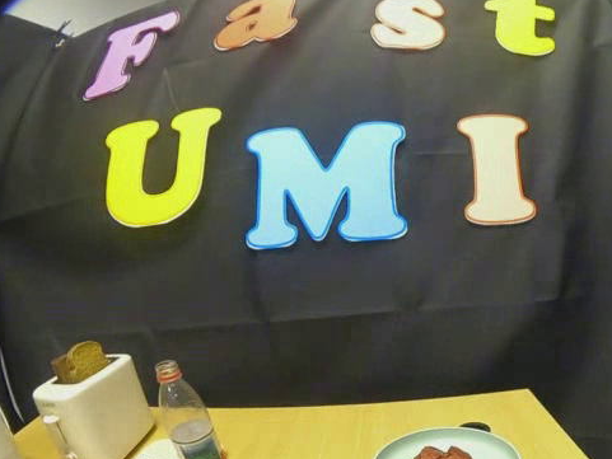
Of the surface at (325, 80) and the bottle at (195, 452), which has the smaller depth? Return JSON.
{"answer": "bottle at (195, 452)"}
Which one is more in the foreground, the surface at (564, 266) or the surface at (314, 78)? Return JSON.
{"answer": "surface at (564, 266)"}
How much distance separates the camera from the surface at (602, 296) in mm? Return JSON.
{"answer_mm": 696}
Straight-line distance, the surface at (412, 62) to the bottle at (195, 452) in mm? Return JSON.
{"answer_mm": 989}
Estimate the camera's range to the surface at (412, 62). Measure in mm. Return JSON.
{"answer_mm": 938}
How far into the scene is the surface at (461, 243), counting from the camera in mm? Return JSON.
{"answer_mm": 837}
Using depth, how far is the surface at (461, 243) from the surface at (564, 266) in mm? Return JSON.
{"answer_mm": 243}
